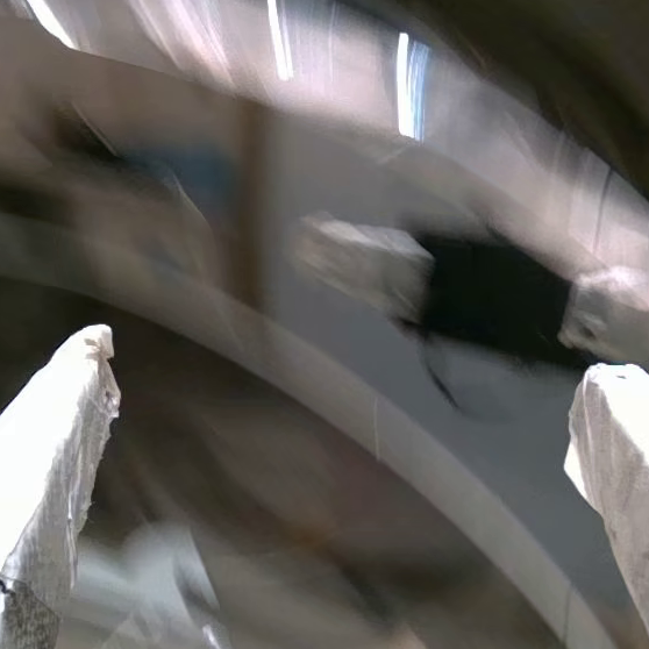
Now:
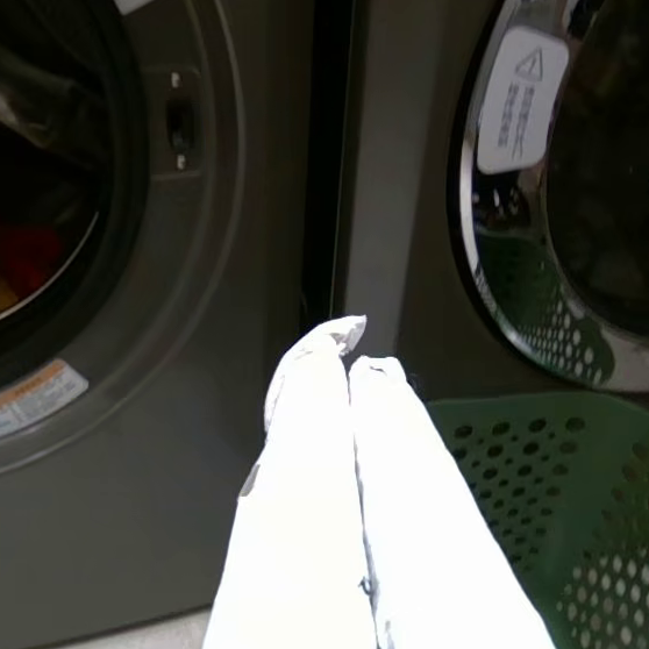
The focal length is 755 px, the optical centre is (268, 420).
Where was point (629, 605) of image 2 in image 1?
out of view
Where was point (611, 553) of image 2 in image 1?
out of view
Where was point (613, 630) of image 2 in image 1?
out of view
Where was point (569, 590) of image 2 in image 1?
out of view
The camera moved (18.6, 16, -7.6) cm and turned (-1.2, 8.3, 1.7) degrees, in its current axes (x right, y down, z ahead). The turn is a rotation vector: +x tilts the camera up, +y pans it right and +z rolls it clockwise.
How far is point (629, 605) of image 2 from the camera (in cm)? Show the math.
Same point in image 1: out of view, so can't triangulate
Estimated depth ~ 74.6 cm
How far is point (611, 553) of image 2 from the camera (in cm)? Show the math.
Same point in image 1: out of view, so can't triangulate
Estimated depth ~ 77.4 cm
